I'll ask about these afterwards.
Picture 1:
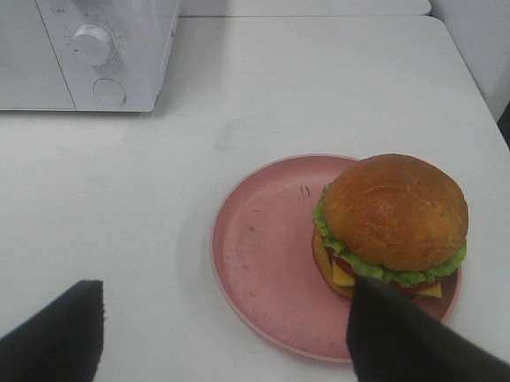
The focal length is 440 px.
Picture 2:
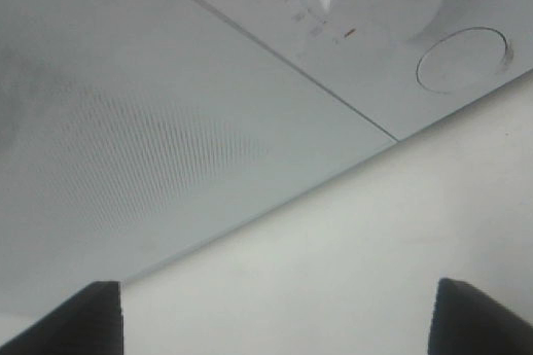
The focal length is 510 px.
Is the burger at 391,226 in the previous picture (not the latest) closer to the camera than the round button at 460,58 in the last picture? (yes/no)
No
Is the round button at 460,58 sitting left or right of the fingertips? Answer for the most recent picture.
right
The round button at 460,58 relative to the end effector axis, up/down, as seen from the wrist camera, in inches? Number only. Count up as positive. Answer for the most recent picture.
+1.9
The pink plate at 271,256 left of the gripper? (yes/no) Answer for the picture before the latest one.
No
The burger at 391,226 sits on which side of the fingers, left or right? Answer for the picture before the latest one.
right
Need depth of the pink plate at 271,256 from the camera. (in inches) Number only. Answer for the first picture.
15.9
